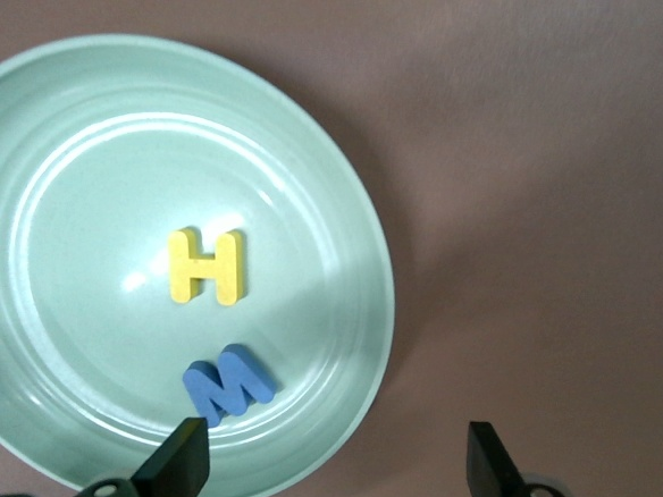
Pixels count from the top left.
- to avoid bumping into the mint green plate @ <137, 139>, should the gripper go left or right?
- Right
- Quick check: is the hand left or right of the blue zigzag letter @ <223, 388> in the frame?
- Right
- Compared to the mint green plate @ <137, 139>, is the blue zigzag letter @ <223, 388> down or up on screen?
- Down
- with the yellow letter @ <187, 266> as reference, is the mint green plate @ <137, 139> up or down in the image
- Up
- Are the gripper's fingertips right or left of the yellow letter @ <187, 266> from this viewpoint?
- Right
